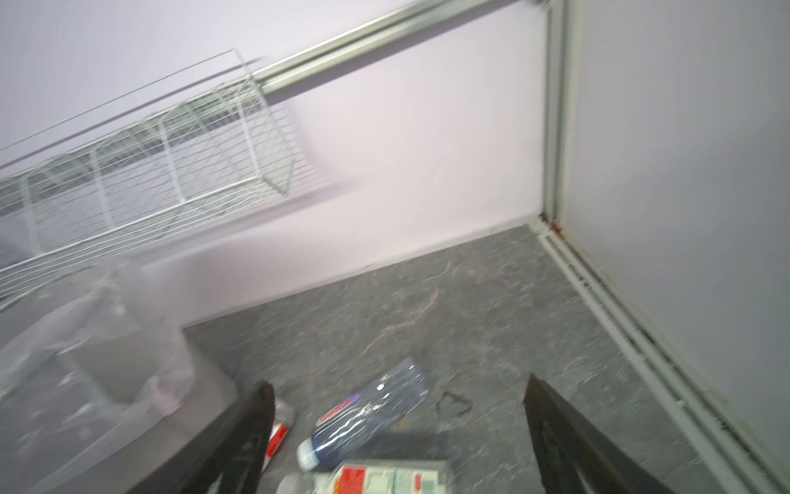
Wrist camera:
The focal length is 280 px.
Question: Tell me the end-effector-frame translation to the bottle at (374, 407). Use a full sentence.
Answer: My fingers reach the bottle at (374, 407) once I move 2.9 centimetres left, 25.7 centimetres down and 16.7 centimetres forward.

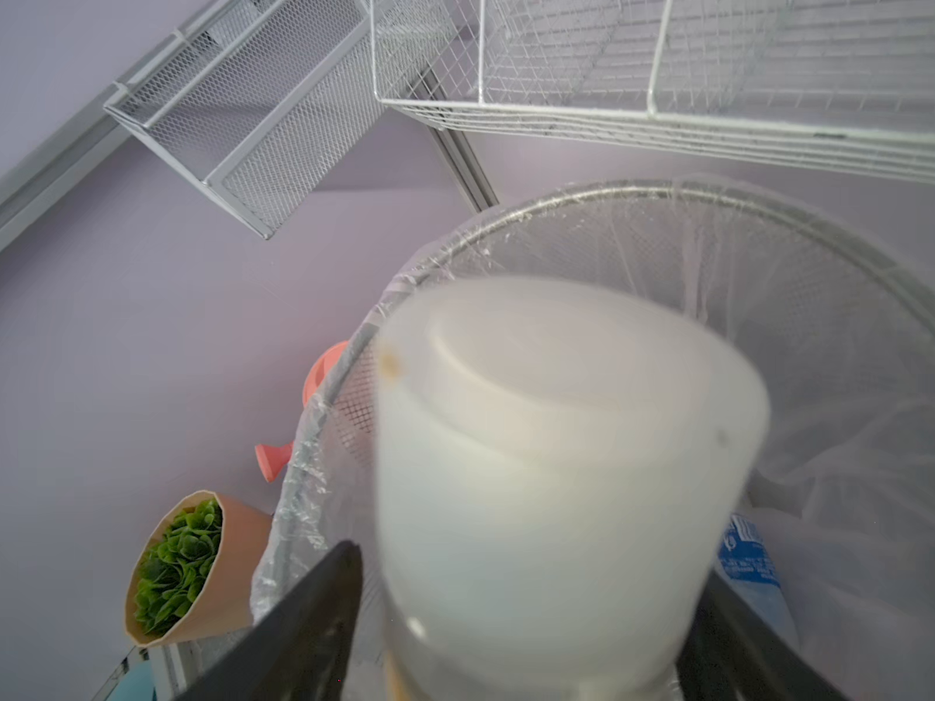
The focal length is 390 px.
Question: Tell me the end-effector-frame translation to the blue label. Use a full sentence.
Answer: My fingers reach the blue label once I move 14.2 centimetres right, 13.0 centimetres down and 8.8 centimetres forward.

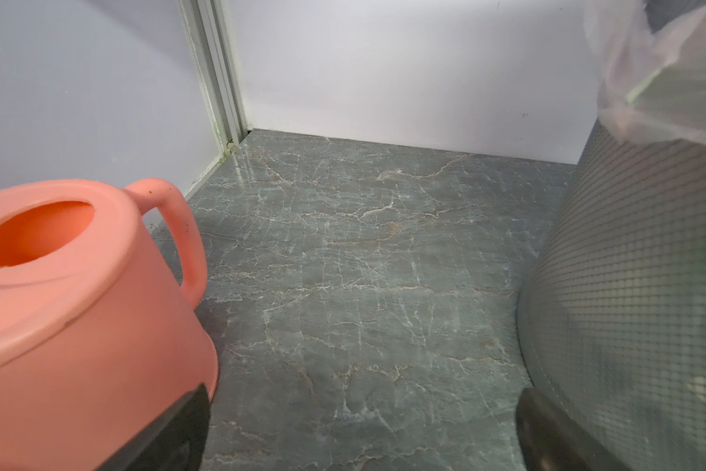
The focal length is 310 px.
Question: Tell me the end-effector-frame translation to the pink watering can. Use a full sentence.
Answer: My fingers reach the pink watering can once I move 9.7 centimetres left, 1.2 centimetres up and 1.7 centimetres forward.

